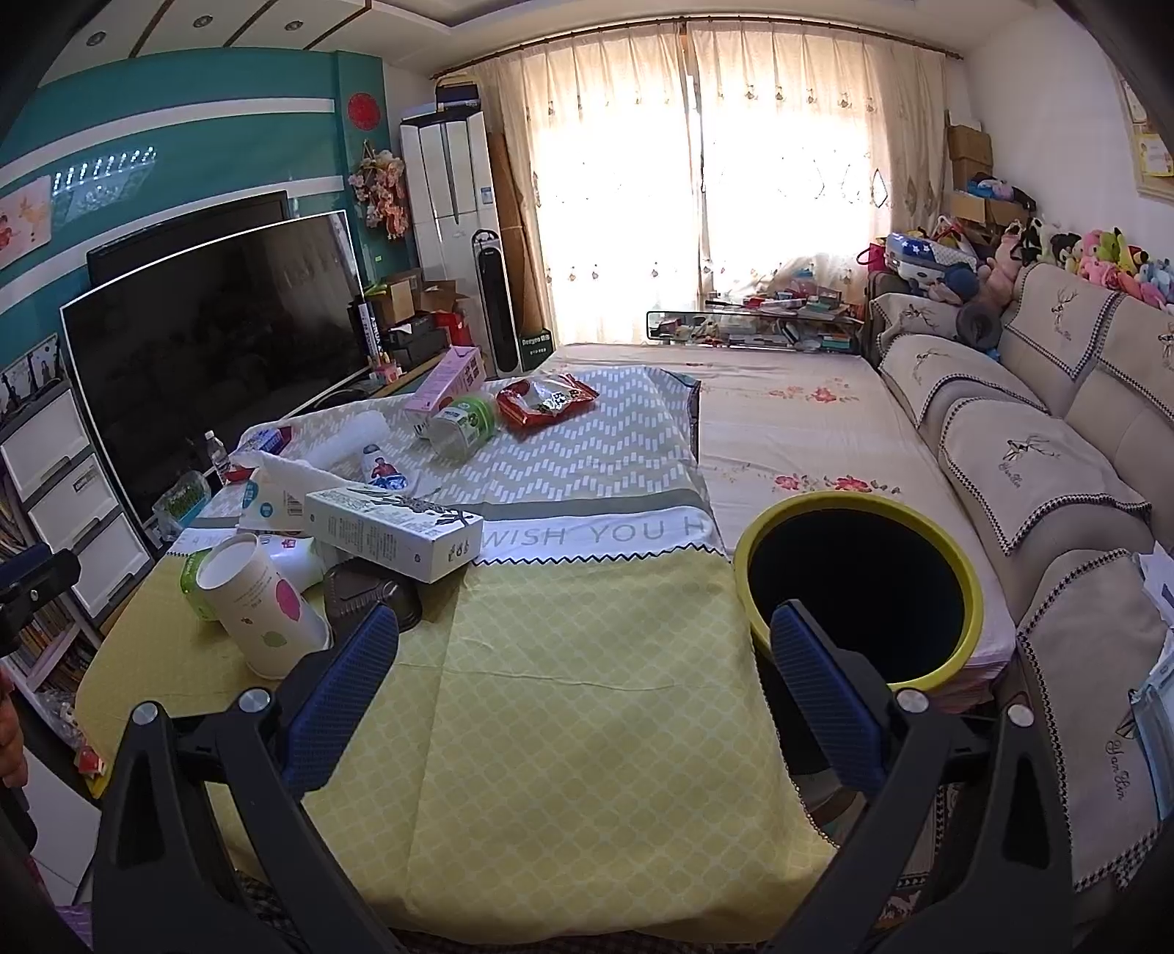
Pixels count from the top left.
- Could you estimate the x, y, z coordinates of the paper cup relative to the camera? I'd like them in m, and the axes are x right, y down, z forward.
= -0.189, 0.090, 0.219
